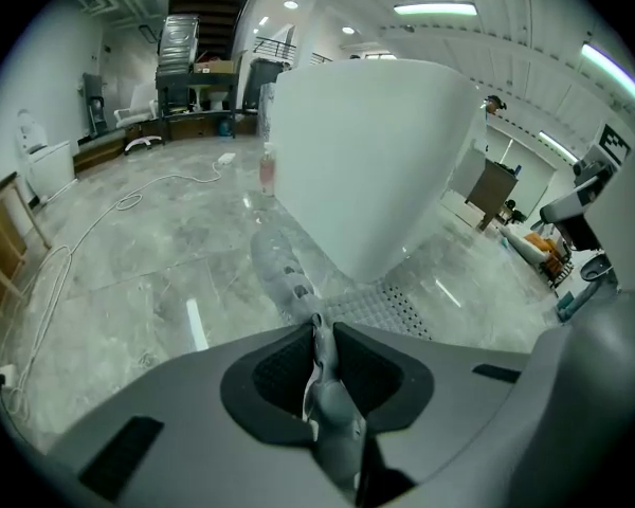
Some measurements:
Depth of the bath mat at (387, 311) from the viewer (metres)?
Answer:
roughly 0.450 m
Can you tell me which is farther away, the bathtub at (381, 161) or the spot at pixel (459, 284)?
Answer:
the spot at pixel (459, 284)
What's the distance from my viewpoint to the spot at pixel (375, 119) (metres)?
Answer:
roughly 0.271 m
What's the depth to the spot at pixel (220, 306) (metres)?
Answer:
roughly 0.363 m
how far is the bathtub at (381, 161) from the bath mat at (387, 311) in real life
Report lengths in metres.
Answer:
roughly 0.410 m
